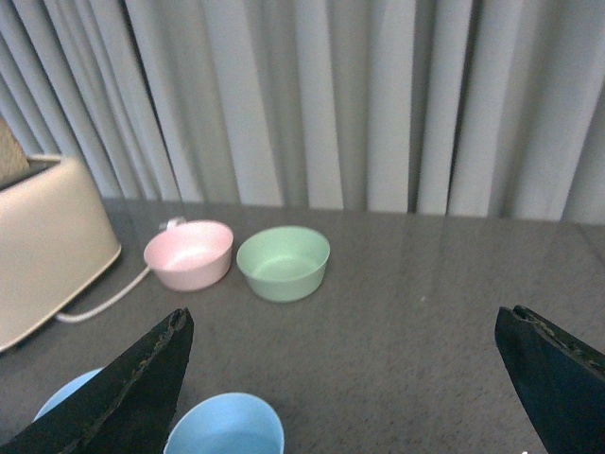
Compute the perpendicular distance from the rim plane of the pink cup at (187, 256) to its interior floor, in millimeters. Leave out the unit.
39

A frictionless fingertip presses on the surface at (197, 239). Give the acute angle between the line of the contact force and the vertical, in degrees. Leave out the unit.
57

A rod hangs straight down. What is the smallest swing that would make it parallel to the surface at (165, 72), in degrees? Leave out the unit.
5

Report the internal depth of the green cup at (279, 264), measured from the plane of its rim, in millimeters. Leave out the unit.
41

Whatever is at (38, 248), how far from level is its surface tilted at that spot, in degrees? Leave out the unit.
85

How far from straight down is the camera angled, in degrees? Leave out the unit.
59

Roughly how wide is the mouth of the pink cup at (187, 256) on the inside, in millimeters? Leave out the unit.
107

